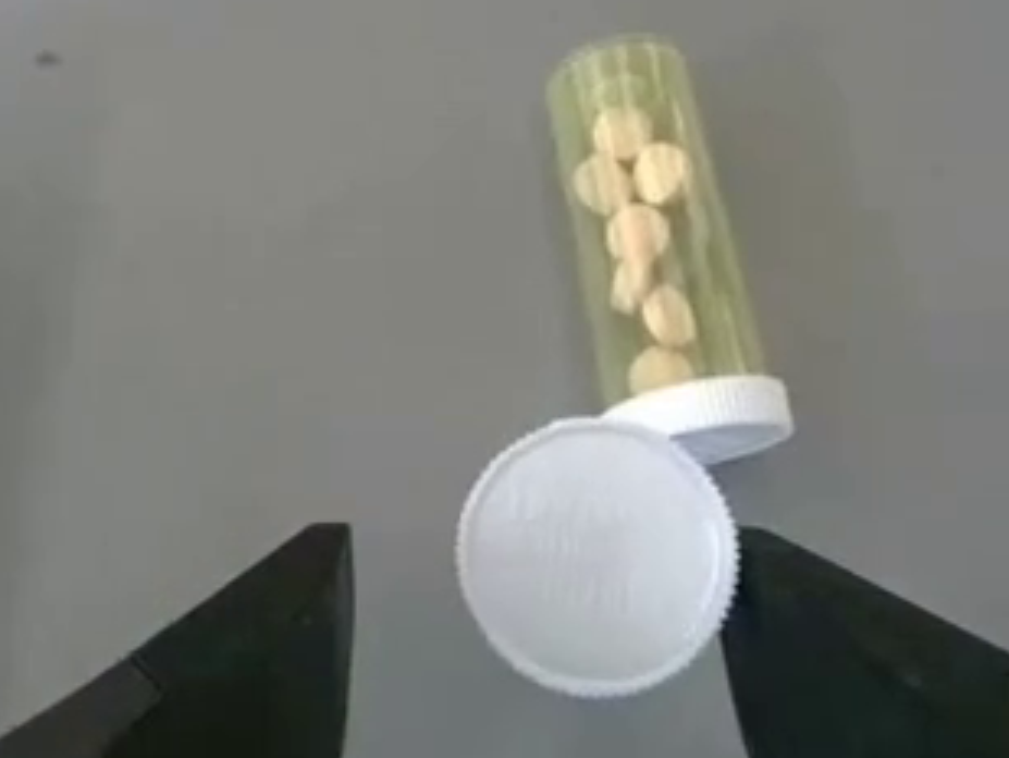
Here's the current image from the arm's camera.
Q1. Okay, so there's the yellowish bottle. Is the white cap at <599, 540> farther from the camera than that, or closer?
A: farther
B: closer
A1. B

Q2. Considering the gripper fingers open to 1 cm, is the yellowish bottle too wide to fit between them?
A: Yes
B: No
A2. A

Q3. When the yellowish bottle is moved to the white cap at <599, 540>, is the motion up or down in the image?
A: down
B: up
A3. A

